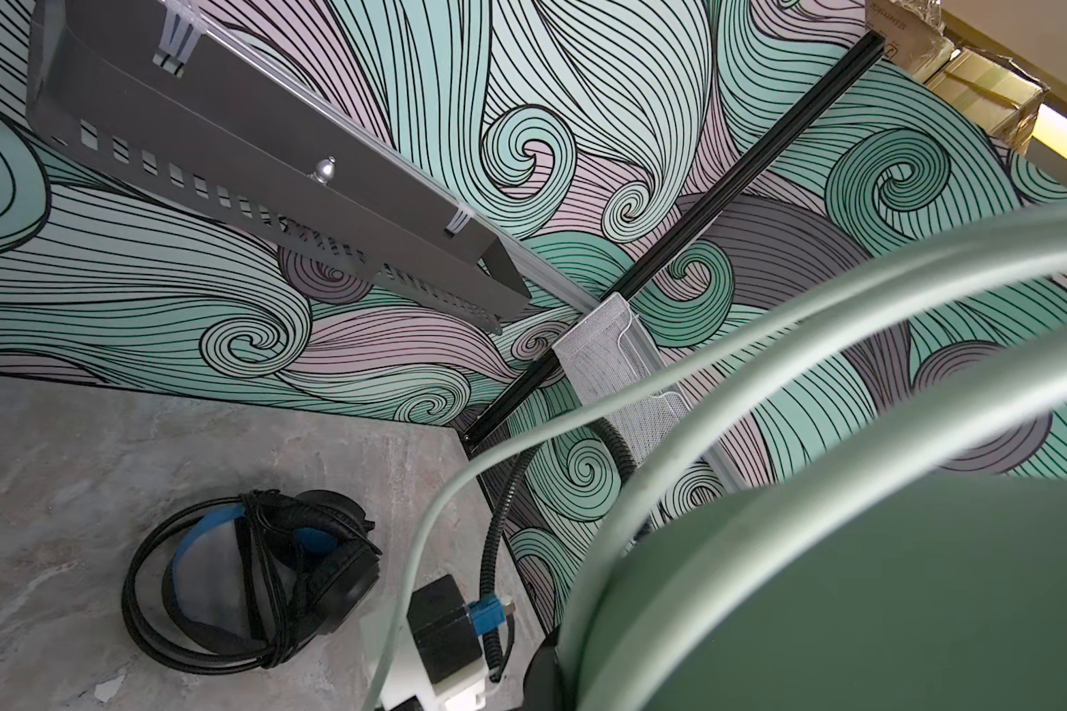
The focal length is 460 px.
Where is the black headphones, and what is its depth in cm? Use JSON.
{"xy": [301, 533], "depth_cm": 53.1}
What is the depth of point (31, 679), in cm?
35.9
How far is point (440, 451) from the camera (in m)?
0.89
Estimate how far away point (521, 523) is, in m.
0.96
